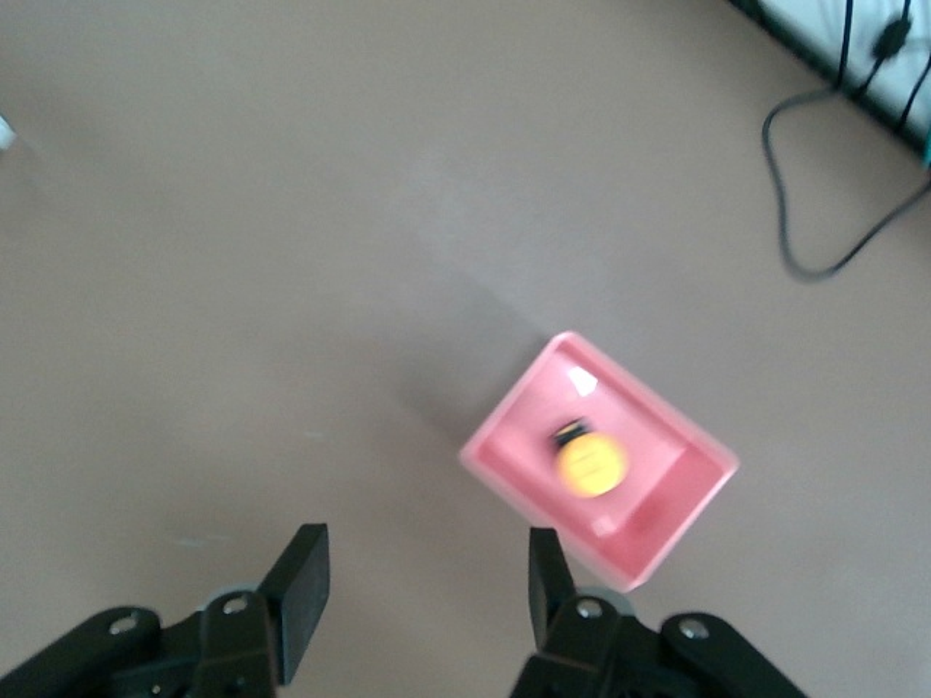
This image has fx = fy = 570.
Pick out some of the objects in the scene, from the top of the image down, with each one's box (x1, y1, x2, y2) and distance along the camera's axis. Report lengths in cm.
small black object: [871, 16, 912, 61], 41.0 cm
pink plastic box: [460, 333, 738, 592], 42.3 cm
small black object: [553, 419, 591, 448], 42.9 cm
yellow round object: [557, 433, 628, 497], 35.7 cm

